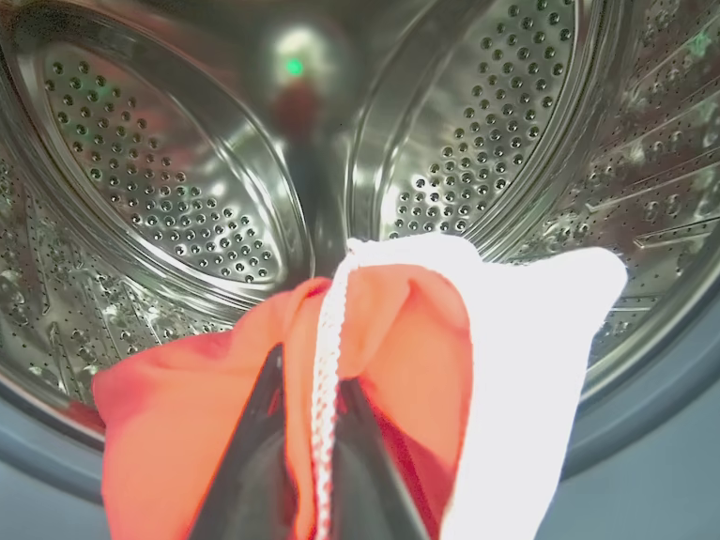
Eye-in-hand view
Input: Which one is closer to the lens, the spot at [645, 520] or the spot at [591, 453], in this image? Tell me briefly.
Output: The spot at [645, 520], I think.
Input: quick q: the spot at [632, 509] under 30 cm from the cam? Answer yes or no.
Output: yes
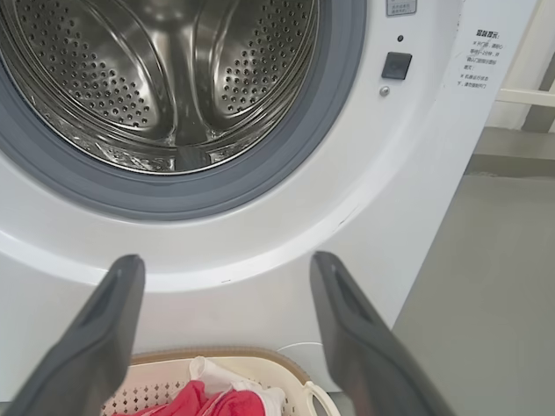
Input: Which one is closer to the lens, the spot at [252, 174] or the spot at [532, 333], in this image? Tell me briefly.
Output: The spot at [252, 174], I think.
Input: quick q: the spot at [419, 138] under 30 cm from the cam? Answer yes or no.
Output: no
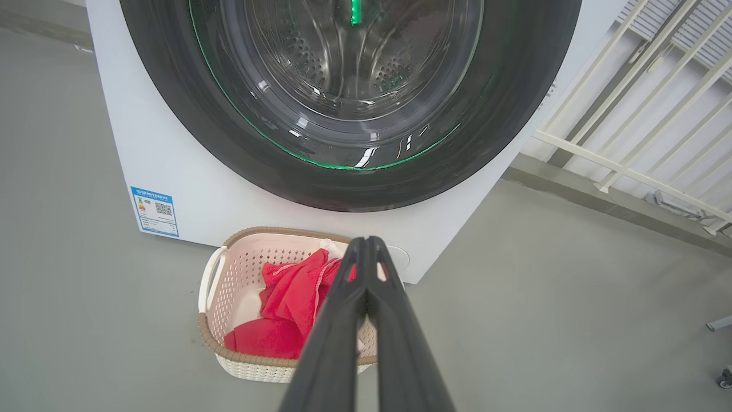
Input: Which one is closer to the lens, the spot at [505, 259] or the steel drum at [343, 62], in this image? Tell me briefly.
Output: The steel drum at [343, 62], I think.
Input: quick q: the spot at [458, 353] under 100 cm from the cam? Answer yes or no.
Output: yes
